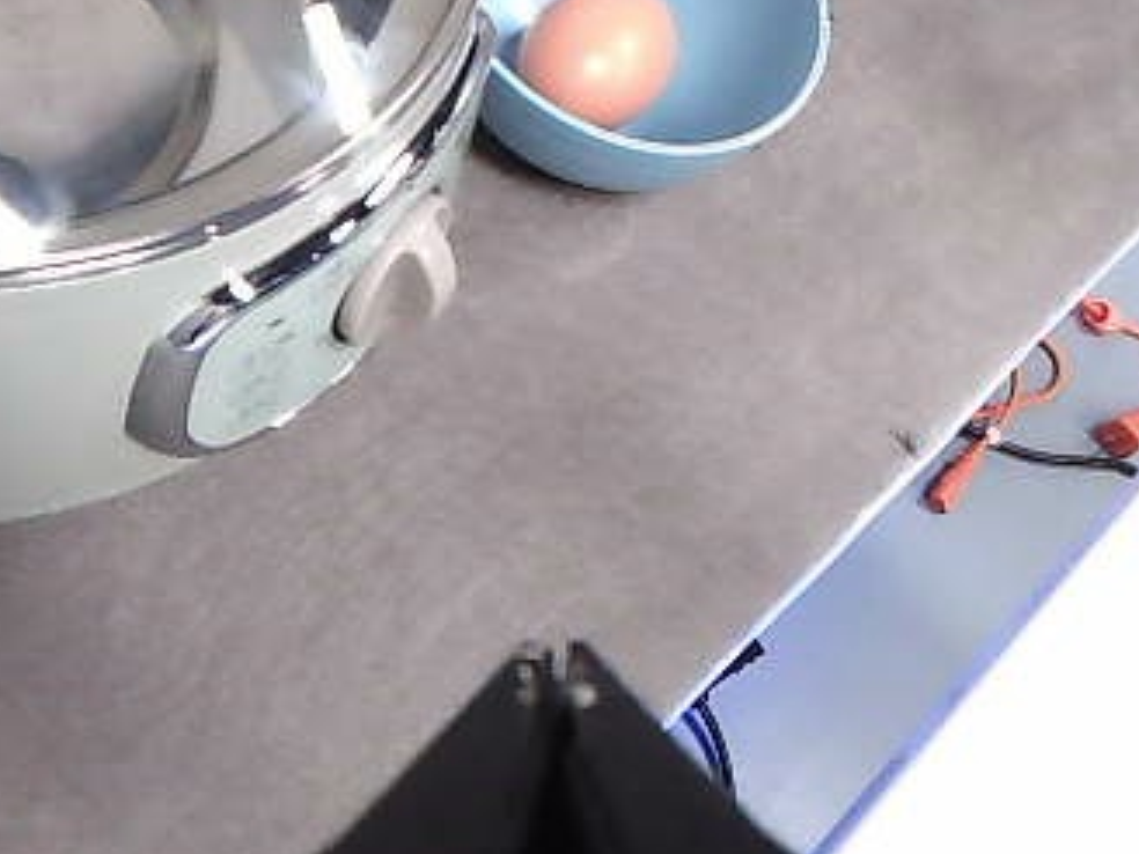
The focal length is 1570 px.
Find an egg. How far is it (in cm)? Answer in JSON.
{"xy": [602, 53], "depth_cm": 46.5}
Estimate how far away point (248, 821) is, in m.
0.38
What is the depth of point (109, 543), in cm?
39.5
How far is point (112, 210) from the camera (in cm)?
28.4
